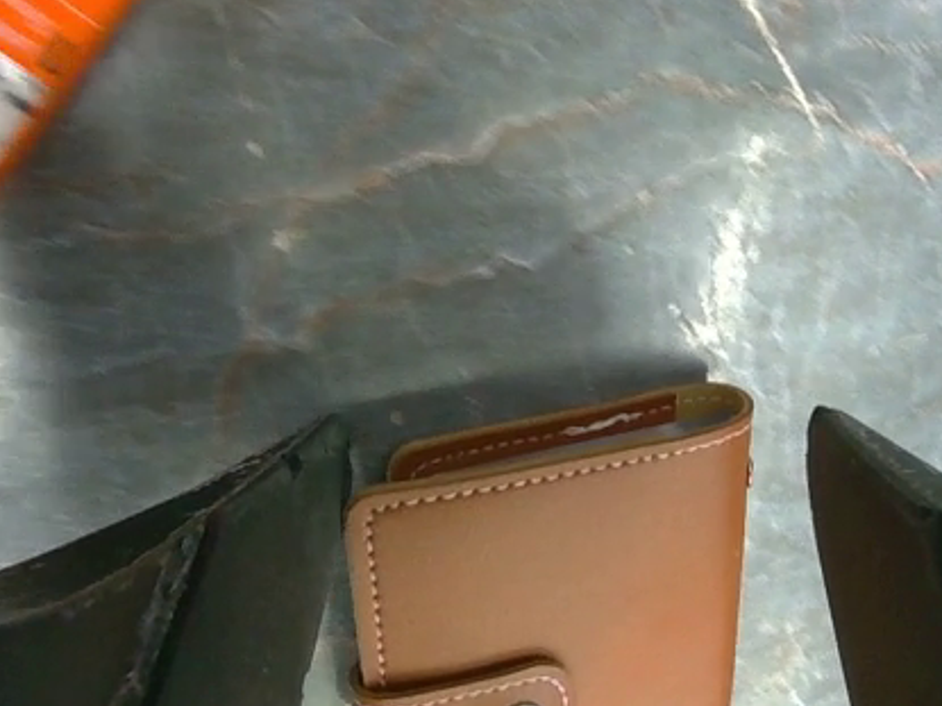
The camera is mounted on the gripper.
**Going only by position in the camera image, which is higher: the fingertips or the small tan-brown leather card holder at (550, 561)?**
the fingertips

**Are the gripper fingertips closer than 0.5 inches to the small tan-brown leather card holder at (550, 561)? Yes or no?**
no

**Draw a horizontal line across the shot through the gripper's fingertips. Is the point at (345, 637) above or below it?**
below

